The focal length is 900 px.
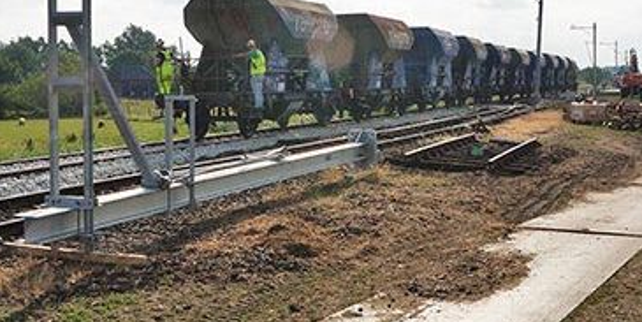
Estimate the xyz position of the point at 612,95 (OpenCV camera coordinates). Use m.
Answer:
(19.39, -4.33, 59.06)

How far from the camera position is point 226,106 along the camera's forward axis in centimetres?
2096

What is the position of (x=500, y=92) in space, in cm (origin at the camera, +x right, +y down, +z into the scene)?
(971, -372, 4820)

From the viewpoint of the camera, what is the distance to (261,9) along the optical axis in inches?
829

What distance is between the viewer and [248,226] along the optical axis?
9.88m

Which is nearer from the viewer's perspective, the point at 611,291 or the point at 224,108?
the point at 611,291

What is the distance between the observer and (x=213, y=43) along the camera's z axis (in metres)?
21.9

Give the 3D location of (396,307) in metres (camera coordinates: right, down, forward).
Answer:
(0.57, 1.10, 6.83)

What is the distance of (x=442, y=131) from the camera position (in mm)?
23355

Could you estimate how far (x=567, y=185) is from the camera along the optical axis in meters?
14.3

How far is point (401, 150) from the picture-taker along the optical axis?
18.1 meters

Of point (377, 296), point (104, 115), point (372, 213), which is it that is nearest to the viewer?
point (377, 296)

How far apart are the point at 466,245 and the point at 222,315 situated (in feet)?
11.7

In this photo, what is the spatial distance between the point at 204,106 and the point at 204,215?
10.5m

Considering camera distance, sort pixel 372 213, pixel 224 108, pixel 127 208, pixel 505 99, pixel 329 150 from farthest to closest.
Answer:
1. pixel 505 99
2. pixel 224 108
3. pixel 329 150
4. pixel 372 213
5. pixel 127 208

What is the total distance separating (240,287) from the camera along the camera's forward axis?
736cm

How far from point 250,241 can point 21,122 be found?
112 feet

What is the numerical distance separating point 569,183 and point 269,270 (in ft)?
26.1

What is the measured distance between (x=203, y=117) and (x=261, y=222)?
1136 cm

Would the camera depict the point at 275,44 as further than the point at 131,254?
Yes

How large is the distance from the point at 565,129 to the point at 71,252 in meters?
19.3

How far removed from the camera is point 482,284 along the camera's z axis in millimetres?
7493

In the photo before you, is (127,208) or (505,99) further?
(505,99)
